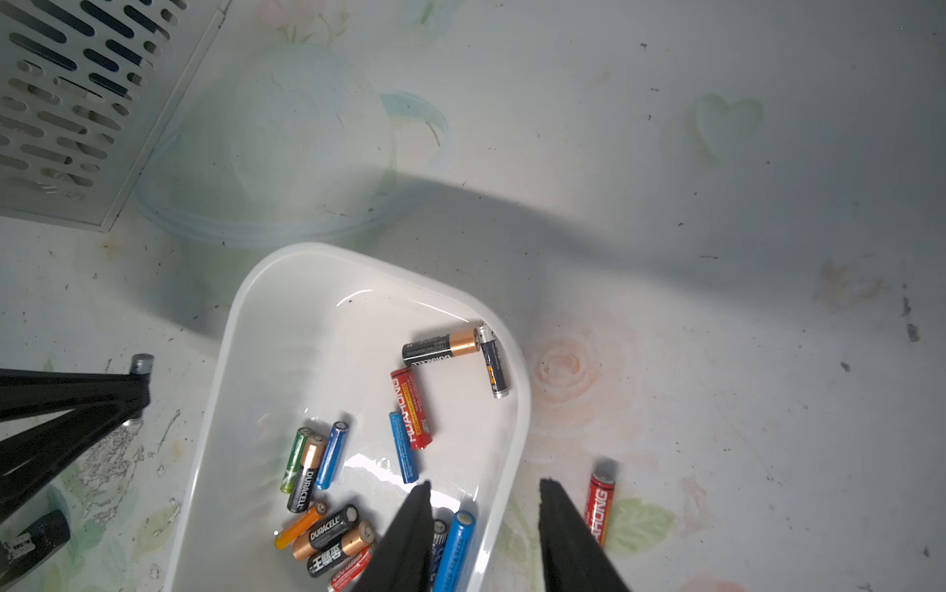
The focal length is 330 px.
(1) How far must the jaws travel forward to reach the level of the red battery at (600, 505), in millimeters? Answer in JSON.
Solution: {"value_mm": 58}
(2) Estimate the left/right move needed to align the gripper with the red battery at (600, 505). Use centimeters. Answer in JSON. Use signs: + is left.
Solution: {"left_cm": -7.1}
